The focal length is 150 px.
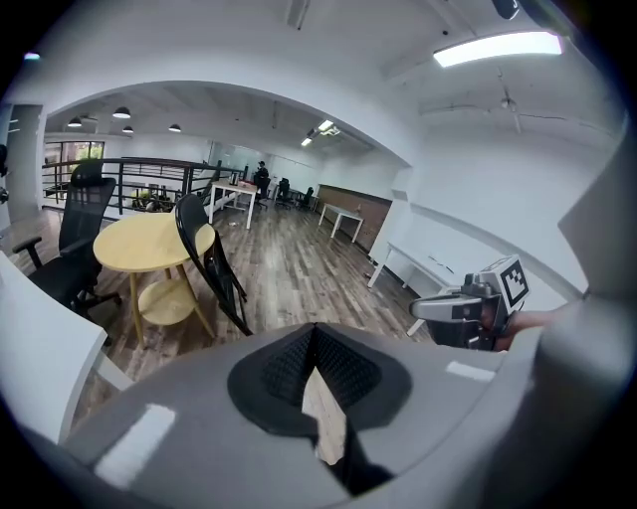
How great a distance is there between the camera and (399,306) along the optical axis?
194.0 centimetres

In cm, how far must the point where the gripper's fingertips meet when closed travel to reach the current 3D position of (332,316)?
146.4

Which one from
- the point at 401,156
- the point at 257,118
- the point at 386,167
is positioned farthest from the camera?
the point at 257,118

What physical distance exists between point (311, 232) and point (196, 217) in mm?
3310

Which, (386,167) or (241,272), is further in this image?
(386,167)

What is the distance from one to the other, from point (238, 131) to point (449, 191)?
7.47 metres

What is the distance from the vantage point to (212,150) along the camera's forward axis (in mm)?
5240

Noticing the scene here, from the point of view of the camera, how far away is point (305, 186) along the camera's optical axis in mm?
6551

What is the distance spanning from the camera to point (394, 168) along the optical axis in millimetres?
3078

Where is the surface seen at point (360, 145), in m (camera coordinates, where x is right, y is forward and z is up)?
(1.446, 4.041, 3.363)

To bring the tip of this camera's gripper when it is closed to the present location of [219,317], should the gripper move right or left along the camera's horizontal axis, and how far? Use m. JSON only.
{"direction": "left", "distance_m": 0.750}

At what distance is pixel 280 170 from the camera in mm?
6114

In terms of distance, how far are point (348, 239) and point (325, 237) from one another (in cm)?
92.5

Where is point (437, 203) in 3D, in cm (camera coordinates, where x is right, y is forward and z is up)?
(206.4, 205.2, 82.4)

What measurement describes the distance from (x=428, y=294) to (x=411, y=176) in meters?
2.15

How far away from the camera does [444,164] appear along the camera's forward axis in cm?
189.5

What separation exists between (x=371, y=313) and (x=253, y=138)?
24.371ft

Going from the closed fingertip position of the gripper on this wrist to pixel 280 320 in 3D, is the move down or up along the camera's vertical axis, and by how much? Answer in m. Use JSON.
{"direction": "down", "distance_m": 0.531}

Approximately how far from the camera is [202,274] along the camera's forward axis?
1.681ft

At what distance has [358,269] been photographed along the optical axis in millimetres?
2669

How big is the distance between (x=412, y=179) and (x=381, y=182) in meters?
1.17

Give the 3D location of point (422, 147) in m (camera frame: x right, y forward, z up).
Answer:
(2.101, 2.204, 2.046)

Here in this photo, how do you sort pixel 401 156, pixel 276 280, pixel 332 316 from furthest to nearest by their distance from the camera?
pixel 401 156
pixel 276 280
pixel 332 316

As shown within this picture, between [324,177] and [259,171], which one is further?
[324,177]

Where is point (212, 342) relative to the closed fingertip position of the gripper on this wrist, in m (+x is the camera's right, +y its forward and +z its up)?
(-0.703, 0.702, -0.563)

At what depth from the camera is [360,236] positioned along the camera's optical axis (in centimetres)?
398.8

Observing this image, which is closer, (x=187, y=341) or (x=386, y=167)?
(x=187, y=341)
